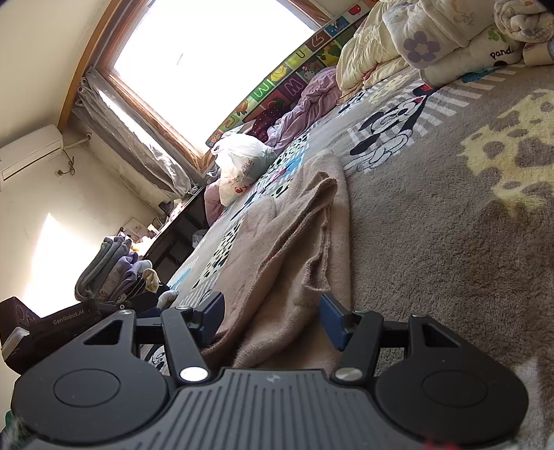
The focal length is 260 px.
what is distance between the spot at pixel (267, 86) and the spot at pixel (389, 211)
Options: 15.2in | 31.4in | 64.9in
64.9in
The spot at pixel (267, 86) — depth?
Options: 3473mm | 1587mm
1587mm
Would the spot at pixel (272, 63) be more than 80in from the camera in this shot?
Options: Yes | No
No
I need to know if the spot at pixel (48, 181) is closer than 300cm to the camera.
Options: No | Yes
Yes
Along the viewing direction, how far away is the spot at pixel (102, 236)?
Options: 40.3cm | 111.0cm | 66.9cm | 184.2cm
184.2cm
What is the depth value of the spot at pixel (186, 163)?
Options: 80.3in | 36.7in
80.3in
